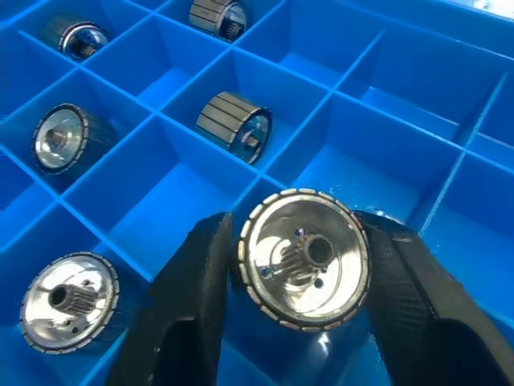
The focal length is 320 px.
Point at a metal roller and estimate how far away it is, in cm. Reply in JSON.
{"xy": [303, 256], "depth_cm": 8.8}
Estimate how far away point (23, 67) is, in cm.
17.6
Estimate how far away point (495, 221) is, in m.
0.126
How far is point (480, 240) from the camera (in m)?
0.128
